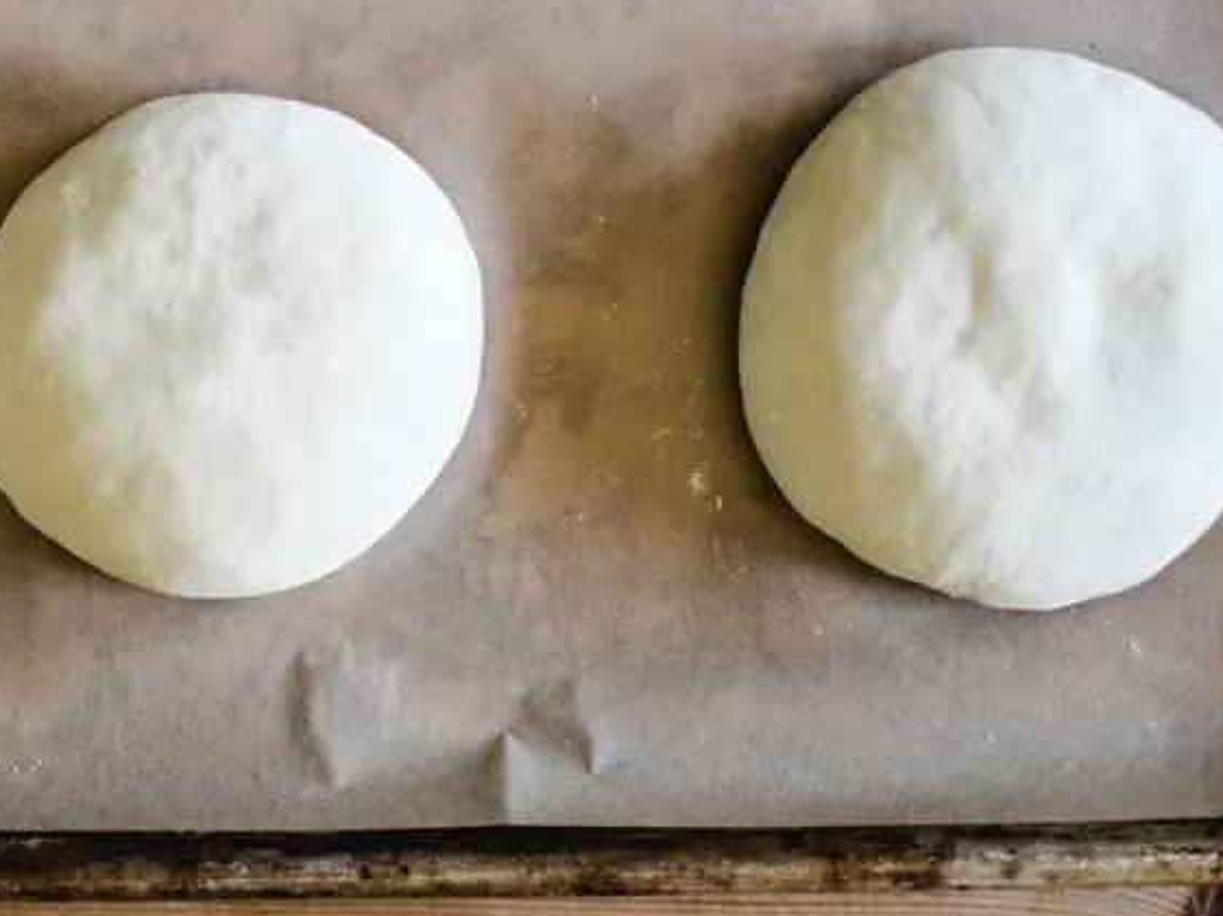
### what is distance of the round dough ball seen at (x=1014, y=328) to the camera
about 52.4 centimetres

